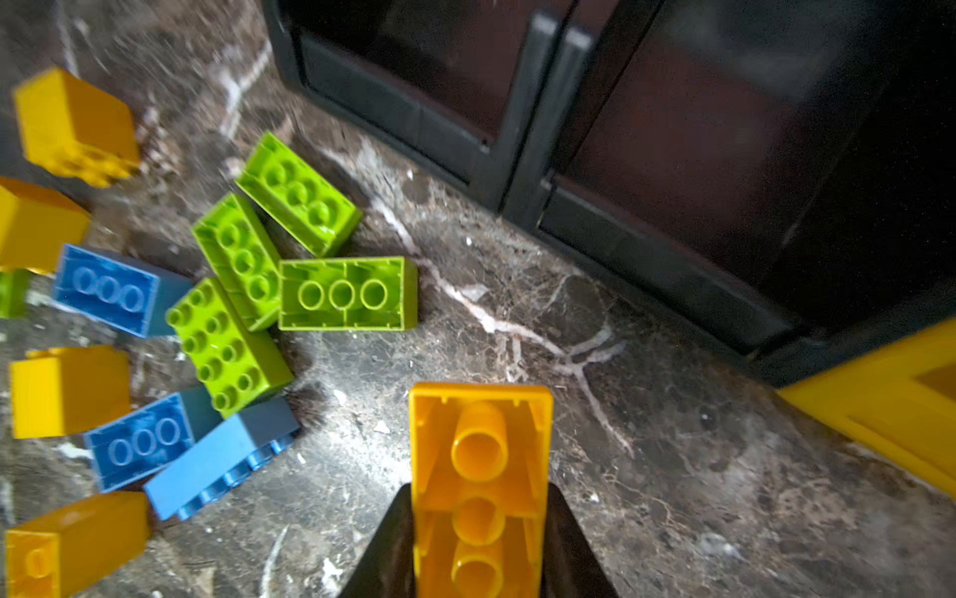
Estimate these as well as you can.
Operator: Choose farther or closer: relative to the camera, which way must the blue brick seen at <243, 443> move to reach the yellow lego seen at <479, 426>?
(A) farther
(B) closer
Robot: (B) closer
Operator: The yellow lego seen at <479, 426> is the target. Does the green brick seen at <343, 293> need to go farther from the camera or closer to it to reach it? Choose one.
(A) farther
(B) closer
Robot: (B) closer
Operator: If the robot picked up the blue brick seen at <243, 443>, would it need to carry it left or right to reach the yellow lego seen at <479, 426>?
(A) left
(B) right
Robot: (B) right
